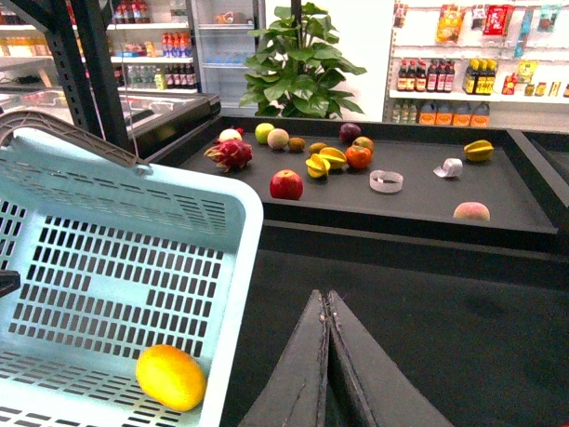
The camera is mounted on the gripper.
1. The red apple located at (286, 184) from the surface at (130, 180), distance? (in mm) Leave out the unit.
713
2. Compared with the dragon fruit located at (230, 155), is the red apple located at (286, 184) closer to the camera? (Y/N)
Y.
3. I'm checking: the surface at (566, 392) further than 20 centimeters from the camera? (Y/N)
Y.
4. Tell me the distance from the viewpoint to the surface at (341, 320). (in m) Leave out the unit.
0.084
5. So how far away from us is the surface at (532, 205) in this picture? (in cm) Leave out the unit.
101.4
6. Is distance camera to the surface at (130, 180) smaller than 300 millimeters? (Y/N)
N.
